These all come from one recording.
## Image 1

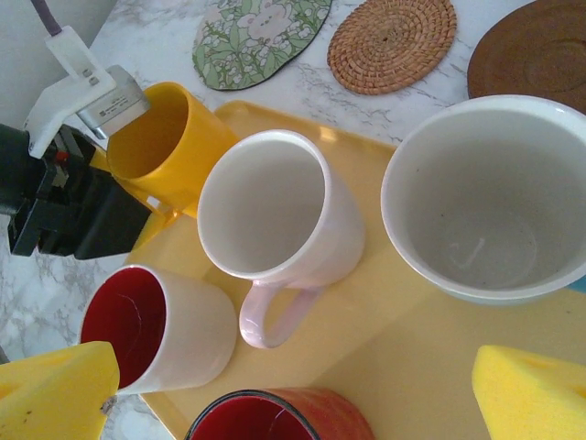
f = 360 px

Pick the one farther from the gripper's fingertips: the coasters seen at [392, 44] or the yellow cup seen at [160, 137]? coasters
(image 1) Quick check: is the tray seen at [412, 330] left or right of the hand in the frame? right
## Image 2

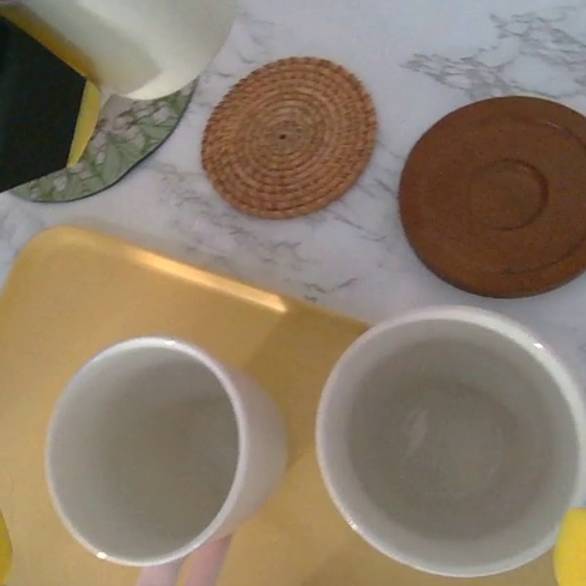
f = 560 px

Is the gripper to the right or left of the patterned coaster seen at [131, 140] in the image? right
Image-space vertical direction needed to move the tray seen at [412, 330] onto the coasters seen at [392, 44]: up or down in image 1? up
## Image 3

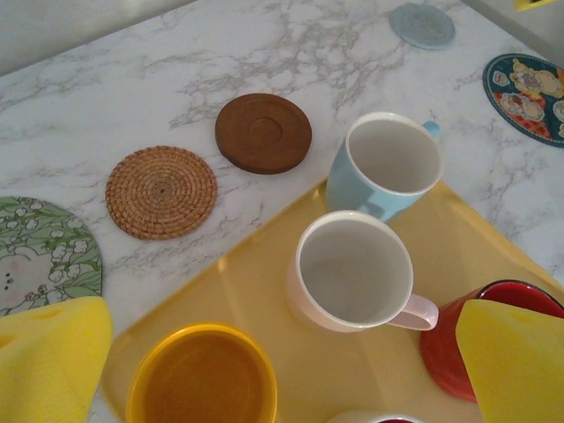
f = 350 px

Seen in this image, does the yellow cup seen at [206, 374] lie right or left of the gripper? left
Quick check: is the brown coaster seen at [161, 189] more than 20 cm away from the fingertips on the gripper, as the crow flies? Yes.
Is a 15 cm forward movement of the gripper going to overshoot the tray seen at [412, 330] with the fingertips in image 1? Yes.
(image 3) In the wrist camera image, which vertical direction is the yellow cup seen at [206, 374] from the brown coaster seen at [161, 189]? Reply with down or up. down
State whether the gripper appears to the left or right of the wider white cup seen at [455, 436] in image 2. left
